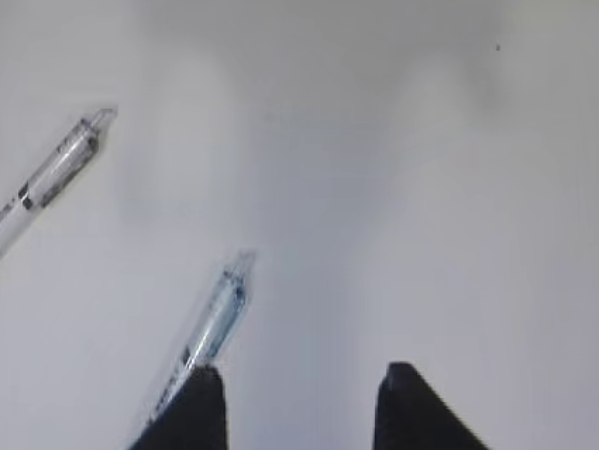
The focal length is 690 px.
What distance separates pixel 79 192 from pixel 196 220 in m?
0.062

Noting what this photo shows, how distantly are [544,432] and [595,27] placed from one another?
0.188 metres

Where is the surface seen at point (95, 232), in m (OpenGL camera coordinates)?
(-0.103, -0.004, -0.351)

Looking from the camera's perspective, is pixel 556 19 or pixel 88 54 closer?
pixel 556 19

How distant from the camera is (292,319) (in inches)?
13.36

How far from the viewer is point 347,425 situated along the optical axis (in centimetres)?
33.8

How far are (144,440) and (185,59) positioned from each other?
0.275m

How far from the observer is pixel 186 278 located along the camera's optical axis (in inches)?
13.60

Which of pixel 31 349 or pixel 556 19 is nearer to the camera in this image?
pixel 556 19

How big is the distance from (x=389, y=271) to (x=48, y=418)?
19.1 centimetres

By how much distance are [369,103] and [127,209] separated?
0.131 meters

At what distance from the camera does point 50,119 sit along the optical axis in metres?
0.351

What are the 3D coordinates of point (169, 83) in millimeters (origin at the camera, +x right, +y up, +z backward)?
(-64, 69, -343)

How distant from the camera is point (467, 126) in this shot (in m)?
0.326

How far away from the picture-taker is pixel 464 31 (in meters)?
0.325

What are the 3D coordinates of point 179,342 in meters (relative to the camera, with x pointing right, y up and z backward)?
(-0.060, -0.059, -0.347)

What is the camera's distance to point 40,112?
0.352m

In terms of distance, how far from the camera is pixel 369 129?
332 mm

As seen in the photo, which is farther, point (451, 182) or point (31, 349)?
point (31, 349)

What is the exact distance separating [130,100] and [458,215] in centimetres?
17.0

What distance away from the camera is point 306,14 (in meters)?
0.334
